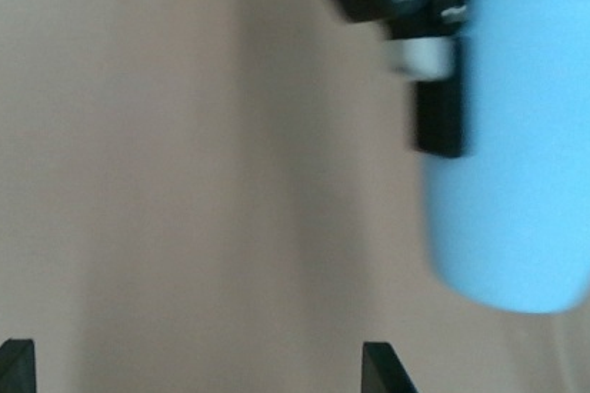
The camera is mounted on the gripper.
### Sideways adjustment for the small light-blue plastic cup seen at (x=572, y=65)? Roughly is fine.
Roughly 11 centimeters right.

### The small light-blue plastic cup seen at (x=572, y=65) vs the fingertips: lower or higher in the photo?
In the photo, the small light-blue plastic cup seen at (x=572, y=65) appears higher than the fingertips.

